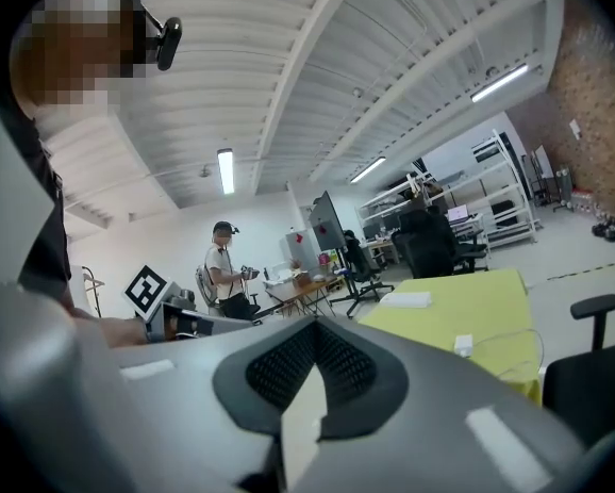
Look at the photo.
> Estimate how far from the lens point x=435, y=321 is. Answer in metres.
It's 0.418 metres away.
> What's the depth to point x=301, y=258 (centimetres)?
The depth is 322.3 centimetres.
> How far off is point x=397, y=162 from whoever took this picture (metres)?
Depth: 3.554 metres.
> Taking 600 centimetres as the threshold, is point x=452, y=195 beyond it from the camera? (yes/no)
no
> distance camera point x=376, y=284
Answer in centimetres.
258.2 centimetres or so.
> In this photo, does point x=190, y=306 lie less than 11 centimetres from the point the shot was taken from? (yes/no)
no
